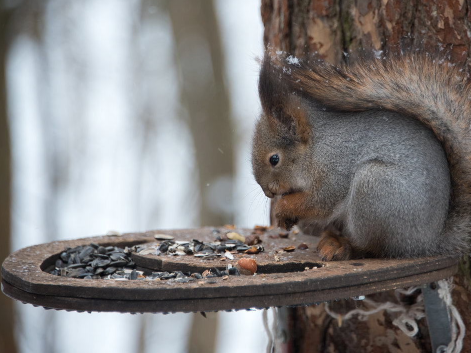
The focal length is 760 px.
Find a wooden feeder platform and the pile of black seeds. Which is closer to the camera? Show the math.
Wooden feeder platform: at (210, 296), depth: about 49.4 cm
Pile of black seeds: at (120, 266), depth: about 61.6 cm
Compare the depths: 49.4 < 61.6
Closer to the camera: wooden feeder platform
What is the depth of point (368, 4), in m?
0.686
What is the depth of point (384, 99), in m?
0.623
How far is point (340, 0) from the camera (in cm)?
70.4
